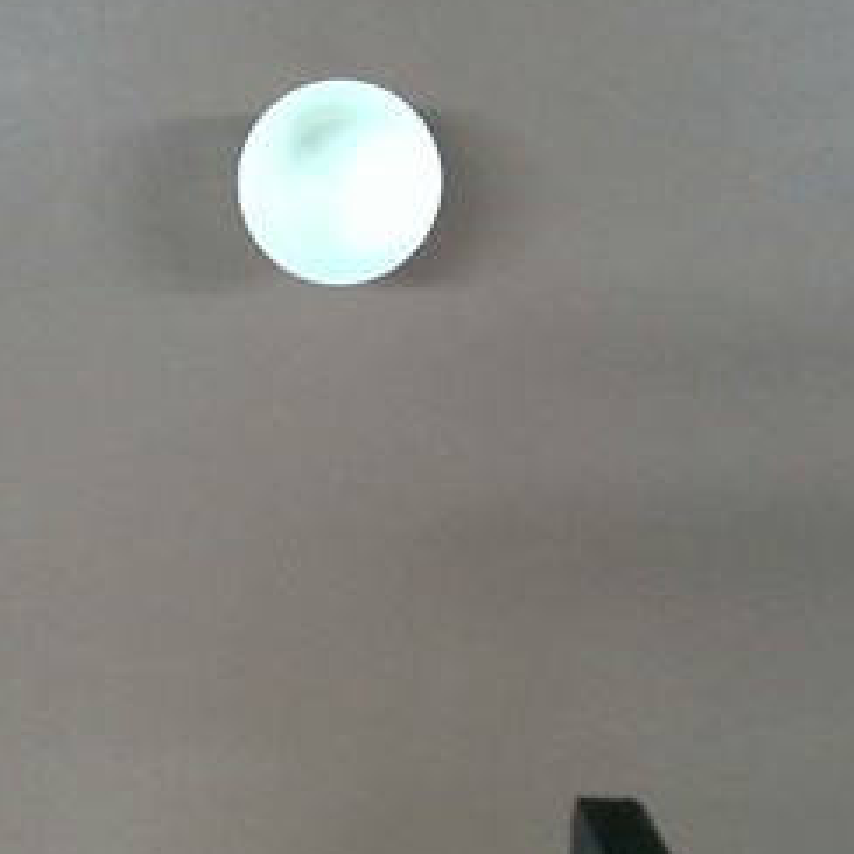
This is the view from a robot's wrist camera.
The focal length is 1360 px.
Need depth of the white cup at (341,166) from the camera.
0.515m
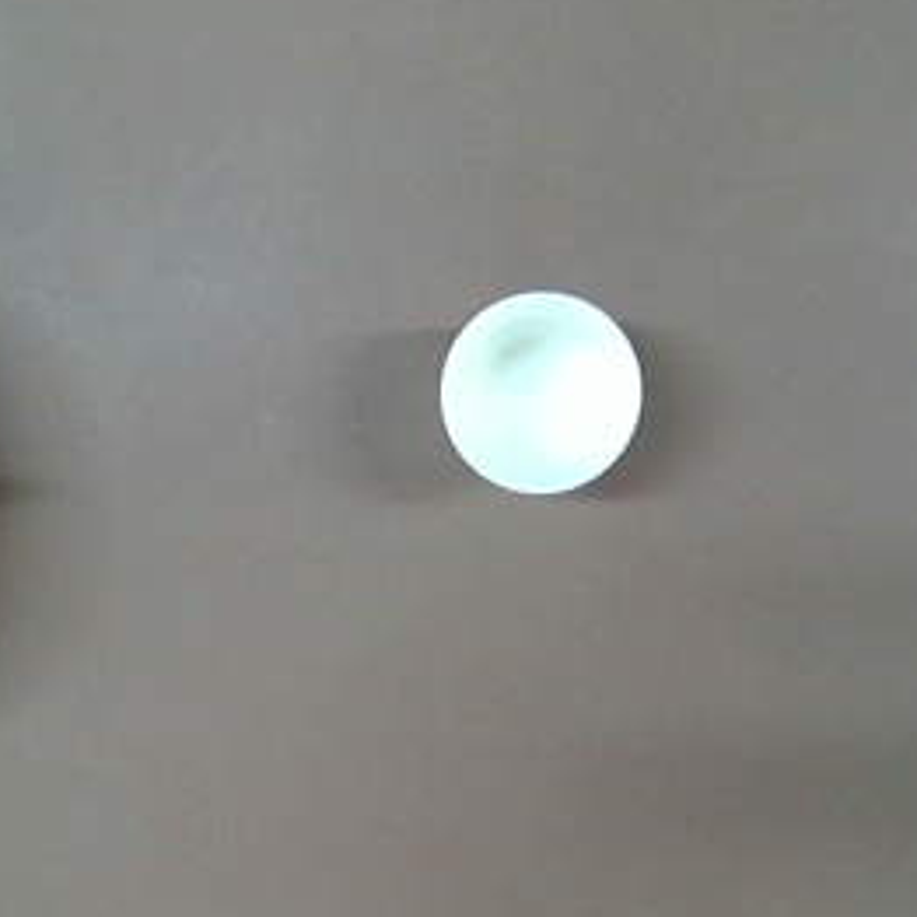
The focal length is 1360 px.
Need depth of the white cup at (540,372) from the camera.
0.525m
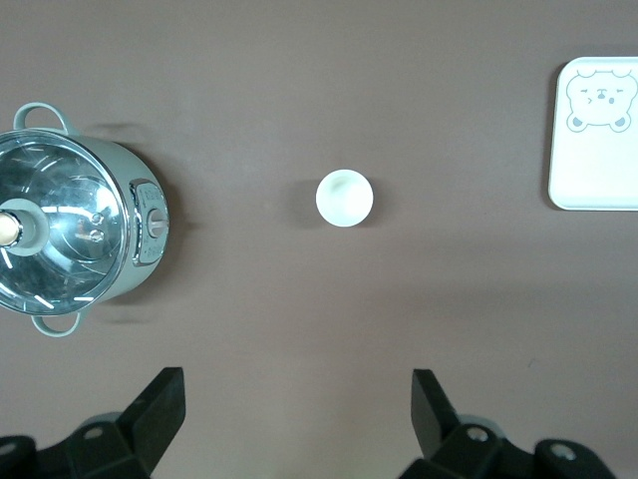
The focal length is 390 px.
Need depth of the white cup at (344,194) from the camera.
0.524m
